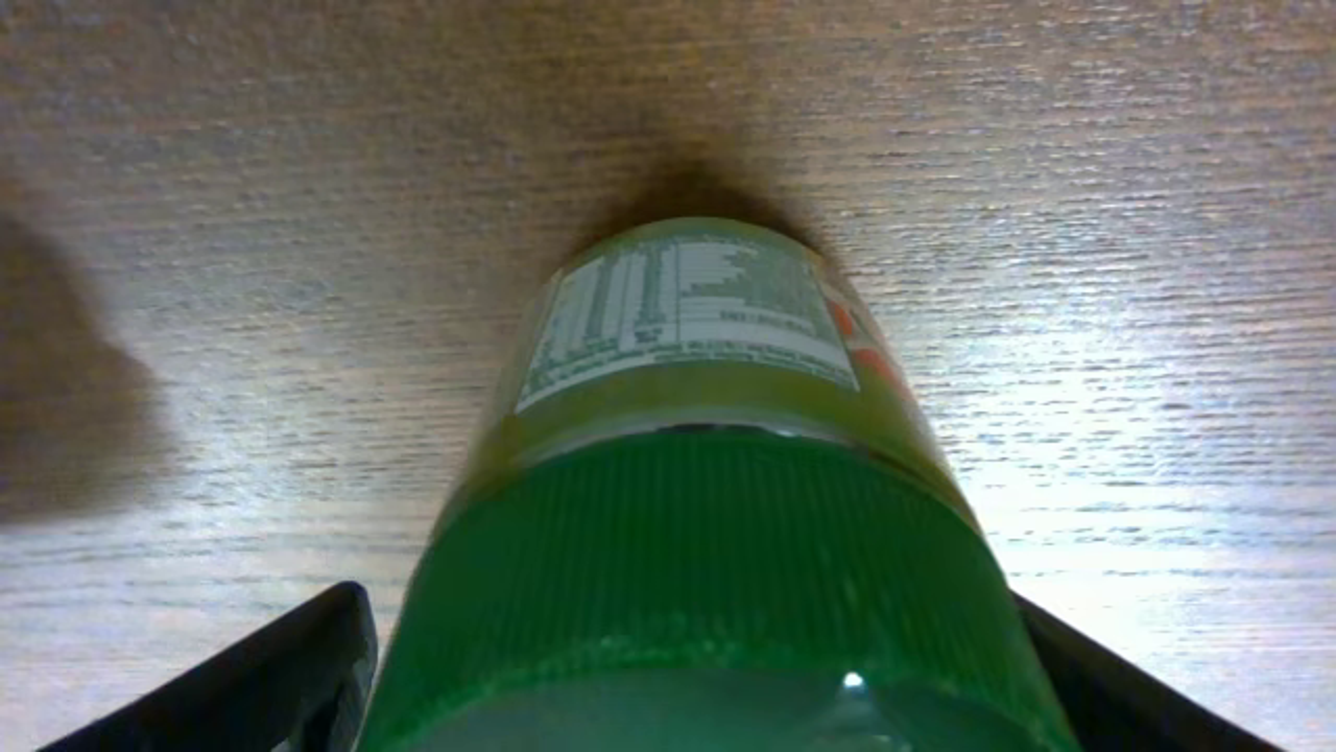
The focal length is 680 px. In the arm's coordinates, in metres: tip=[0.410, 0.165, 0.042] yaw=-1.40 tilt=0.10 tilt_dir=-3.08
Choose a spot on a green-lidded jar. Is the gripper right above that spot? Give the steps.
Green-lidded jar: at (706, 581)
Going straight down, the gripper lands at: (665, 423)
Gap right in the picture ≈ 0.005 m
Gap up in the picture ≈ 0.040 m, ignoring height (the point only appears below the landing spot because of the viewpoint)
Picture right, in the arm's axes = (cos(yaw), sin(yaw)) = (cos(-1.40), sin(-1.40)) = (0.170, -0.985)
Picture up, in the arm's axes = (-sin(yaw), cos(yaw)) = (0.985, 0.170)
Move = gap right · picture right + gap up · picture up = 0.005 · (0.170, -0.985) + 0.040 · (0.985, 0.170) = (0.040, 0.002) m
New position = tip + move = (0.410, 0.165) + (0.040, 0.002) = (0.450, 0.167) m
Distance to move = √(0.040² + 0.002²) = 0.040 m
Lined up (within 0.02 m)? 0.040 ≥ 0.02, so no
